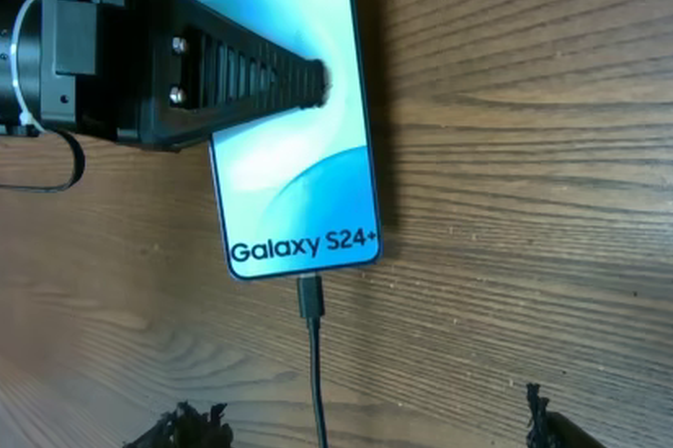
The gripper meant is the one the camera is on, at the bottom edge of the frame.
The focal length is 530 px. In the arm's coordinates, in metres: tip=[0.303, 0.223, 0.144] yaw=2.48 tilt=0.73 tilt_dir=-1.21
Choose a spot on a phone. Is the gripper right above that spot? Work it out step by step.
Phone: at (291, 157)
Going straight down, the gripper lands at: (608, 305)
Offset right in the picture ≈ -0.128 m
Offset up in the picture ≈ 0.062 m
Picture right, in the arm's axes = (cos(yaw), sin(yaw)) = (cos(2.48), sin(2.48)) = (-0.789, 0.614)
Picture up, in the arm's axes = (-sin(yaw), cos(yaw)) = (-0.614, -0.789)
Move = offset right · picture right + offset up · picture up = -0.128 · (-0.789, 0.614) + 0.062 · (-0.614, -0.789) = (0.063, -0.128) m
New position = tip + move = (0.303, 0.223) + (0.063, -0.128) = (0.366, 0.095) m
Distance to move = √(0.063² + (-0.128)²) = 0.143 m
Lined up (within 0.02 m)? 0.143 ≥ 0.02, so no
